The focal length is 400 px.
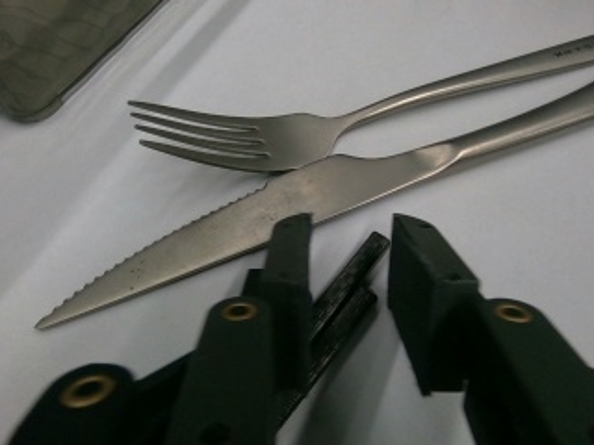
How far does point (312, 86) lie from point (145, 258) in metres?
0.087

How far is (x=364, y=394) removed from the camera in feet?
0.328

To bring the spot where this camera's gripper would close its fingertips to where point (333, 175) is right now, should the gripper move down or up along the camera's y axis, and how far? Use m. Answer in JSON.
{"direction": "up", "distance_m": 0.022}

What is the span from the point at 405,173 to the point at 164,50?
0.107 meters

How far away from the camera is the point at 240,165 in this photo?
0.410 ft

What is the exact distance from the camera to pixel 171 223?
0.404ft

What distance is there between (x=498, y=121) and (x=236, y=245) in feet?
0.339

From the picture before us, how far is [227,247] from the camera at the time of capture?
0.117 m

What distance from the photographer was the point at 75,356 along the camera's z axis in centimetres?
10.5

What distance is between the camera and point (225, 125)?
0.129 meters

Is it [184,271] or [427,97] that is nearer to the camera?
[184,271]

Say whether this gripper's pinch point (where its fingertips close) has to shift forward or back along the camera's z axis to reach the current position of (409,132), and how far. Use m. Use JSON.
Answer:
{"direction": "forward", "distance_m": 0.028}

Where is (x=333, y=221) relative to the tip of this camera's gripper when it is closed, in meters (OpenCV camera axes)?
(-0.004, -0.007, 0.012)

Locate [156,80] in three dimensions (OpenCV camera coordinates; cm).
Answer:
(-5.3, -5.3, 15.3)

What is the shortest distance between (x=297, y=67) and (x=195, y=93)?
4.0 cm

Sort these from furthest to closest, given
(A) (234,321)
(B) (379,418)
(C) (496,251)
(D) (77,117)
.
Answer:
(D) (77,117)
(C) (496,251)
(B) (379,418)
(A) (234,321)

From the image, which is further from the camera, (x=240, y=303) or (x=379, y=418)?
(x=379, y=418)

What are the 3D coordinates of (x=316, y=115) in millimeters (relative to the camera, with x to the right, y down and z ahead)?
(7, -37, 140)

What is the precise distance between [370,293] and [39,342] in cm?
8.7

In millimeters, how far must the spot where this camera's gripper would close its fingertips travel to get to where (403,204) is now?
26

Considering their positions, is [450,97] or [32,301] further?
[450,97]

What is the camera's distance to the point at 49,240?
12.1 cm

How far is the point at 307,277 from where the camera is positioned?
74 mm

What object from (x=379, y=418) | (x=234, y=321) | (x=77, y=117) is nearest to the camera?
(x=234, y=321)

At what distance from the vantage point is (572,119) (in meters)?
0.137

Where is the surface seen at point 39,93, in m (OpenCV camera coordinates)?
(-0.086, -0.043, 0.137)

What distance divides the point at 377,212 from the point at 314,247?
2.4cm
